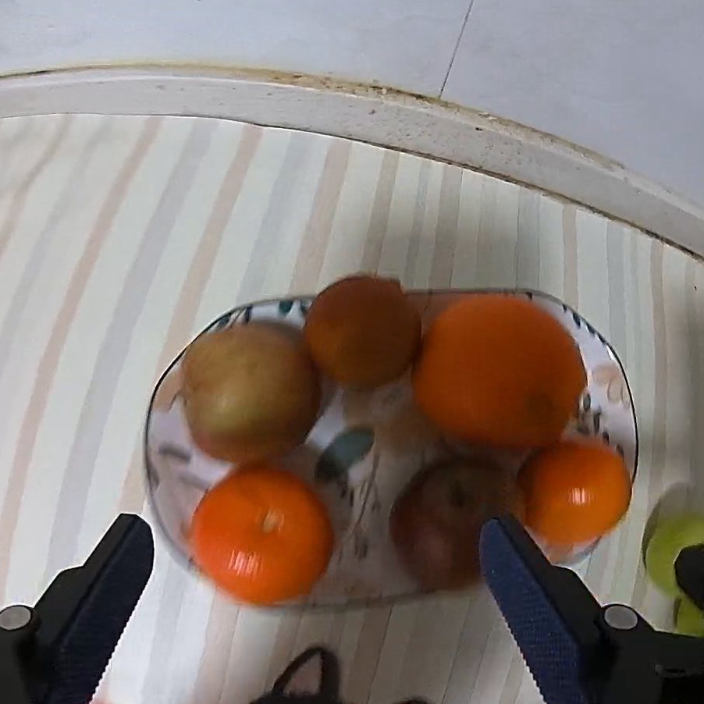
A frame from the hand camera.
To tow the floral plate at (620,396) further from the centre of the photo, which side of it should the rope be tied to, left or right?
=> right
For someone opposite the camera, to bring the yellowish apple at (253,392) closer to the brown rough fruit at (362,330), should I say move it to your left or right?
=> left
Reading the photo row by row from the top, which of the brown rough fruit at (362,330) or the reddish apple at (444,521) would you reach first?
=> the brown rough fruit
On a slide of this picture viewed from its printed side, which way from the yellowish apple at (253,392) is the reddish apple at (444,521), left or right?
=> right
